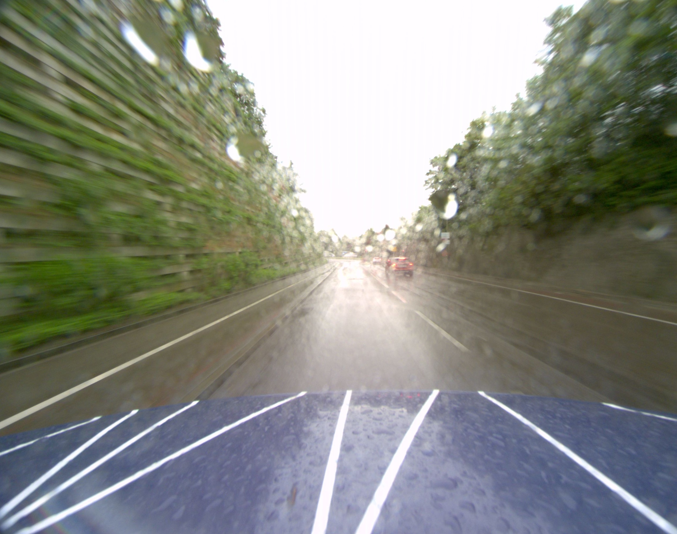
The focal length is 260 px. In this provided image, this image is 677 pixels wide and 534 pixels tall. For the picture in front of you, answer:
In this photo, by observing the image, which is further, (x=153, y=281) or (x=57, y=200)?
(x=153, y=281)

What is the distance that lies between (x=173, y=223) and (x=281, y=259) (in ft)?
41.2

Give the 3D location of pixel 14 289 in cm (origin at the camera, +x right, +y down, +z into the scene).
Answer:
(-496, 34, 419)

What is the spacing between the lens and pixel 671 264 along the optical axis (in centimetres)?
624

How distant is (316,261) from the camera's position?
42.0 metres

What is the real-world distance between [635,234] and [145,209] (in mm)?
14442

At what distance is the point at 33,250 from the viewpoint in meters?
5.09

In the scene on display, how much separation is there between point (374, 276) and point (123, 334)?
1796cm

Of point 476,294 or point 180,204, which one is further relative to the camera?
point 476,294

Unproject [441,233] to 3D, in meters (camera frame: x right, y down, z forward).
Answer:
(12.23, -3.93, 29.74)

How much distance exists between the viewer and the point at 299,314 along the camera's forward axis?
792cm

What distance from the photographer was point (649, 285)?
262 inches

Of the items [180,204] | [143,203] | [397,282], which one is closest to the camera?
[143,203]

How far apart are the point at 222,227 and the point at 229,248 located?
1.14 metres

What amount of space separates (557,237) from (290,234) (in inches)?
901

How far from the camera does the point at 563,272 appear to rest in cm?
989

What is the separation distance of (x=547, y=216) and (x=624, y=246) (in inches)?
129

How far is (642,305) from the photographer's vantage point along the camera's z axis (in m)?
6.75

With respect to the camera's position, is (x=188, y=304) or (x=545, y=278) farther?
(x=545, y=278)

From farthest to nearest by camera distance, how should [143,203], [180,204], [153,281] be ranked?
[180,204], [153,281], [143,203]

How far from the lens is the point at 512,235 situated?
1428 centimetres

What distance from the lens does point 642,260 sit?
6.99m

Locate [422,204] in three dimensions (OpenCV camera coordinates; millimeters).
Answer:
(14488, -10670, 43045)
